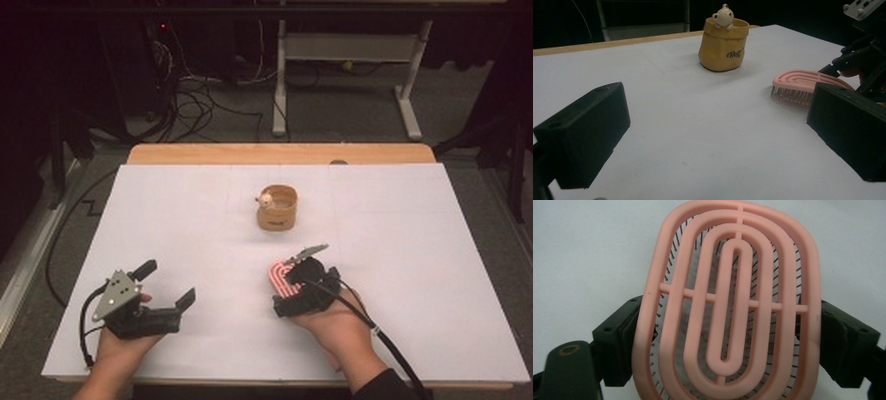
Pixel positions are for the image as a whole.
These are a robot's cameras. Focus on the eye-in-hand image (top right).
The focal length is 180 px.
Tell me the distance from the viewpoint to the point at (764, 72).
0.339 meters
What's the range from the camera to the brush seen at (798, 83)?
0.246 meters
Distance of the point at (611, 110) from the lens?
0.073 meters
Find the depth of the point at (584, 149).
0.058 meters
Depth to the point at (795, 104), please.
0.260 meters
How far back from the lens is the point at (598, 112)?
0.065 meters
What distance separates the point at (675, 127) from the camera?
0.202 meters
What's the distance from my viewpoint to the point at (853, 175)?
0.171 meters
